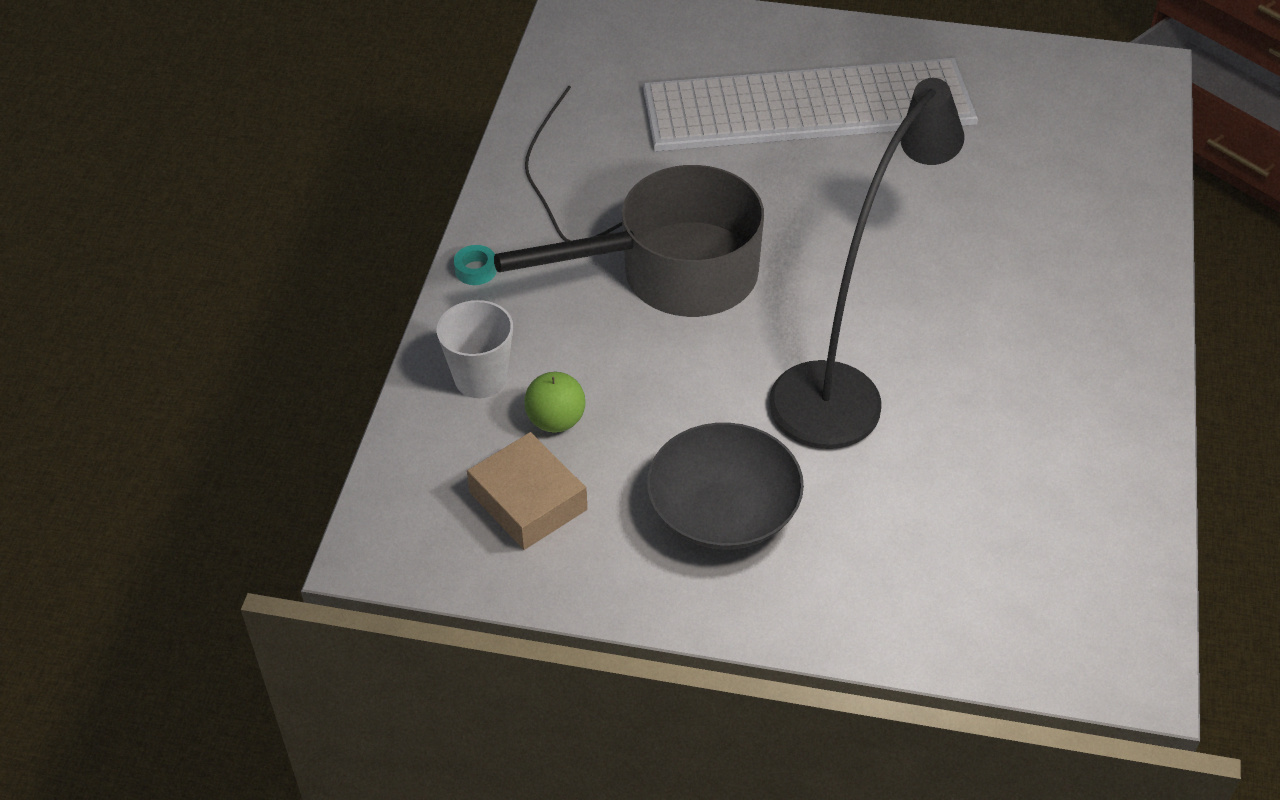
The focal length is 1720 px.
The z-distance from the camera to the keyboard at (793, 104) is 2.31 meters.
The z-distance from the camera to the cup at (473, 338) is 2.01 meters.
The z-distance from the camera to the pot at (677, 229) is 2.17 meters.
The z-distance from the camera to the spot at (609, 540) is 1.86 meters.
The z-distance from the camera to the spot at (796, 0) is 4.01 meters.
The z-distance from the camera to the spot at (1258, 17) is 3.18 meters.
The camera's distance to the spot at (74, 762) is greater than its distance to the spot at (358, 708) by 0.94 meters.
